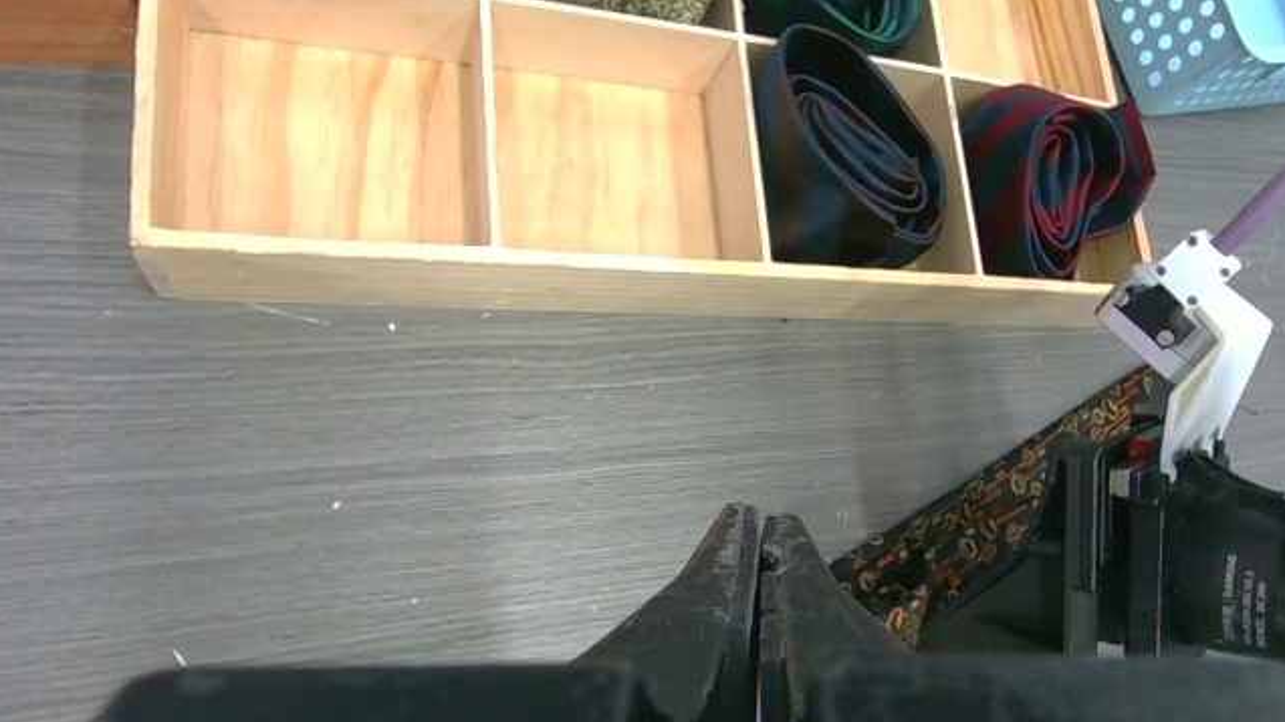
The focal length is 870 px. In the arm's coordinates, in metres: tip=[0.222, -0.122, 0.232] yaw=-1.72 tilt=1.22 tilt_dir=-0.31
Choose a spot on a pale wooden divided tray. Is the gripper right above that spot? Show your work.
Pale wooden divided tray: pixel (464, 144)
Going straight down, the gripper lands at: (542, 622)
Error right in the image ≈ -0.049 m
Error up in the image ≈ 0.194 m
Image right, in the arm's axes = (cos(yaw), sin(yaw)) = (cos(-1.72), sin(-1.72)) = (-0.149, -0.989)
Image up, in the arm's axes = (-sin(yaw), cos(yaw)) = (0.989, -0.149)
Move = error right × image right + error up × image up = -0.049 × (-0.149, -0.989) + 0.194 × (0.989, -0.149) = (0.199, 0.020) m
Goal = tip + move = (0.222, -0.122) + (0.199, 0.020) = (0.421, -0.102) m
Distance to move = √(0.199² + 0.020²) = 0.200 m
Lined up (within 0.02 m)? 0.200 ≥ 0.02, so no
